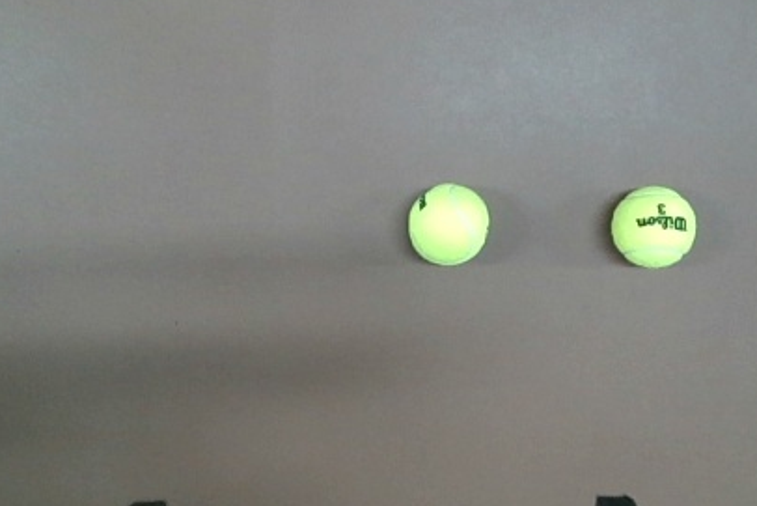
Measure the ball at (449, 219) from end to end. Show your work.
Physical size ≈ 6.7 cm
Edges: (449, 183), (449, 266)
Size in the image = 266 - 183 = 83 px
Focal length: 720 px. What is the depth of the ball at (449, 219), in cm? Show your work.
Distance from the camera = focal length × physical size / size in the image = 720 × 6.7 / 83 = 58.1 cm
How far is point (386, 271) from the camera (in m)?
0.646
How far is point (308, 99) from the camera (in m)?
0.625
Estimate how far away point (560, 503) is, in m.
0.675
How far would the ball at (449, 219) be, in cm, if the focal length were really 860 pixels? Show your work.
Distance from the camera = focal length × physical size / size in the image = 860 × 6.7 / 83 = 69.4 cm
